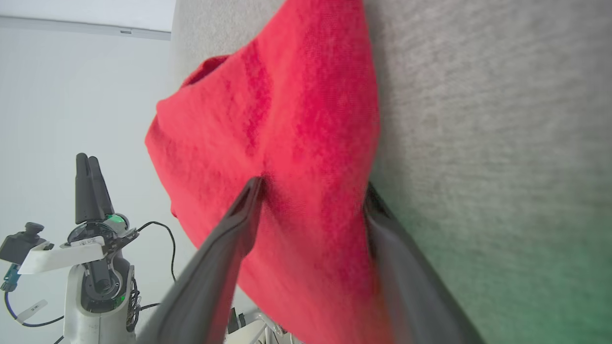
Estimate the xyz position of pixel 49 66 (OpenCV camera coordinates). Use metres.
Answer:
(-0.811, -0.335, 0.699)

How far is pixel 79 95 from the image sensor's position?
0.754 metres

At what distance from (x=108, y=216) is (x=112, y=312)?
11.4 centimetres

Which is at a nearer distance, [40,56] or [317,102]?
[317,102]

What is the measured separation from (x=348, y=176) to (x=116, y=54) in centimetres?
108.5

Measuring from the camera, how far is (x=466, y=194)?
2.76 inches

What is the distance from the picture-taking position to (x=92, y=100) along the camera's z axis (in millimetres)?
773

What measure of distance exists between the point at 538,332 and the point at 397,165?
0.062 meters

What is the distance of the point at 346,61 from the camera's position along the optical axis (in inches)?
3.16

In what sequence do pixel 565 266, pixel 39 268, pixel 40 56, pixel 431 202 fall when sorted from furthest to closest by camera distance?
1. pixel 40 56
2. pixel 39 268
3. pixel 431 202
4. pixel 565 266

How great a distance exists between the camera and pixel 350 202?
87 millimetres

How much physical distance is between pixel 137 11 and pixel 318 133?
955 millimetres

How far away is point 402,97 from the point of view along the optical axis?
0.256 feet

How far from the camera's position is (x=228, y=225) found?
0.081 m

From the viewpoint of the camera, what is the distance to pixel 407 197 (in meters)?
0.086

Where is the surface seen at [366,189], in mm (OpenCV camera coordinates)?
(23, 7, 90)

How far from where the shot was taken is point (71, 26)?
2.390 ft

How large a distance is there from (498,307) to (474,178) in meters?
0.041

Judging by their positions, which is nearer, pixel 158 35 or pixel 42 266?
pixel 42 266

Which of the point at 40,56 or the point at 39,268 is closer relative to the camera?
the point at 39,268

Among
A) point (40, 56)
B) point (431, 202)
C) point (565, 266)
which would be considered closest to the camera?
point (565, 266)

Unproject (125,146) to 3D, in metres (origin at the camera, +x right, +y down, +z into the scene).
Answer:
(-0.623, -0.087, 0.801)

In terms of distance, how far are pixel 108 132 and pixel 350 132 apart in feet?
3.209
